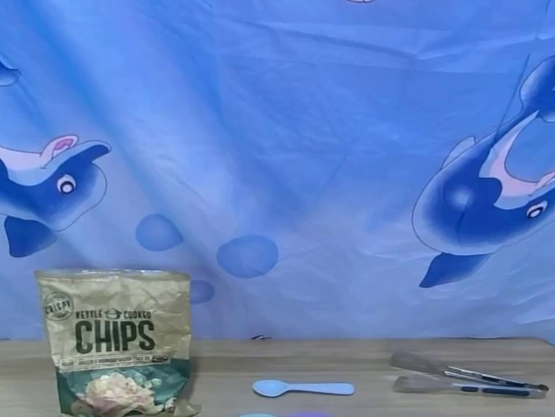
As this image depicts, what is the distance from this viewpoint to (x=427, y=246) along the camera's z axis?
0.64 metres

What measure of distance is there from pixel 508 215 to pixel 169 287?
18.25 inches

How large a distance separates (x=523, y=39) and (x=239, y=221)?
376mm

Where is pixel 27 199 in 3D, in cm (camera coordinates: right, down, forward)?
(-33.2, -1.3, 60.8)

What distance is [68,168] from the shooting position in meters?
0.59

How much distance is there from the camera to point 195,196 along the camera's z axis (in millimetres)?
600

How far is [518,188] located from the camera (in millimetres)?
591

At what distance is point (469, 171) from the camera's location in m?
0.56

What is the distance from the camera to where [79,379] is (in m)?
0.61

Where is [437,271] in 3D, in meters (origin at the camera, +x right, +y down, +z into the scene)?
(0.233, 0.102, 0.677)

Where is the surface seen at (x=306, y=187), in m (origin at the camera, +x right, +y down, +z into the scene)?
(0.035, -0.027, 0.581)

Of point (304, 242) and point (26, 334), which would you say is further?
point (26, 334)

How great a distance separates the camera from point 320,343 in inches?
31.05

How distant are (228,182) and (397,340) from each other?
0.44 meters

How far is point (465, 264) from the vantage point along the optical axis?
671 mm

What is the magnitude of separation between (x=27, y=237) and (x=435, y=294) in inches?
24.14

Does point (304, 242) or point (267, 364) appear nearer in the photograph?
point (304, 242)

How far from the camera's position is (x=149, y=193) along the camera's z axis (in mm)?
609

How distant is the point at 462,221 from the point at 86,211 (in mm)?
501

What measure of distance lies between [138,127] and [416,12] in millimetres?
317
